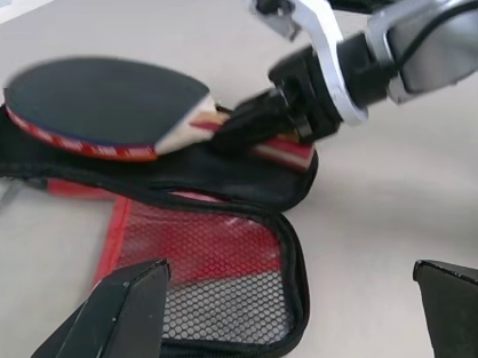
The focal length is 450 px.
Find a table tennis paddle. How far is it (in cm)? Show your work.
Location: (180, 114)
Edge pixels: (5, 94), (220, 124)
Apparent size = √((220 − 5)² + (124 − 94)²) = 217 px
Actual size ≈ 16.8 cm
Distance from the camera = focal length × actual size / apparent size = 450 × 16.8 / 217 = 34.8 cm
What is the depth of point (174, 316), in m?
0.24
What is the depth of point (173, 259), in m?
0.27
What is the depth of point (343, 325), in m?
0.26
